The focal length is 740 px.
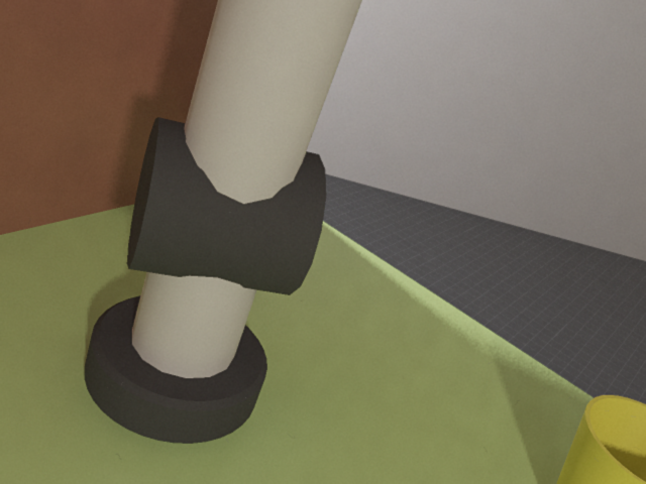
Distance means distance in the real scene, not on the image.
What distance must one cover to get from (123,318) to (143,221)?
4.86 inches

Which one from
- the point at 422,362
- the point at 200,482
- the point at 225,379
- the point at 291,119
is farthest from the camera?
the point at 422,362

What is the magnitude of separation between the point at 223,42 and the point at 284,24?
0.114 feet

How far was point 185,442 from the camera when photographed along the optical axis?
44.8 cm

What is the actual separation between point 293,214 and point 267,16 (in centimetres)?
10.9

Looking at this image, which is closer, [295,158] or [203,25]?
[295,158]

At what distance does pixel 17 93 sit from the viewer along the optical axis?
1.705ft

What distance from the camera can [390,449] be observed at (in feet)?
1.672

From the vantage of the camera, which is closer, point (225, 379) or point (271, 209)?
point (271, 209)

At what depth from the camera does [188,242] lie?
39.0 centimetres

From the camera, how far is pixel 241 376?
1.541 ft

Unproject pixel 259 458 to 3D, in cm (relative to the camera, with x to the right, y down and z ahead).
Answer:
(-3.9, 13.5, 46.3)

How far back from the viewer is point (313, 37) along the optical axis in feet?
1.141

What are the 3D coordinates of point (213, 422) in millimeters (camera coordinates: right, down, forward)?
(-66, 110, 448)

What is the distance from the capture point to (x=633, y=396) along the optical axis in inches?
95.68

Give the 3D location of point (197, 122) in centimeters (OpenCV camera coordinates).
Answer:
(-6.5, -6.2, 38.3)

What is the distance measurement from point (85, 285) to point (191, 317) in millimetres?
161

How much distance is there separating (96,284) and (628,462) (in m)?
0.406

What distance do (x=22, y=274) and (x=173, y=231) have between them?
21.3cm

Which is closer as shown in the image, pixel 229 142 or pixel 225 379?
pixel 229 142

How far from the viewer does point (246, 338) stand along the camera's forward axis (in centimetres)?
50.5

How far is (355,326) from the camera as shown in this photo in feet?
2.059

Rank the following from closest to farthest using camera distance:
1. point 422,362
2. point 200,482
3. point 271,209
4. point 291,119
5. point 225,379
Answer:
point 291,119, point 271,209, point 200,482, point 225,379, point 422,362
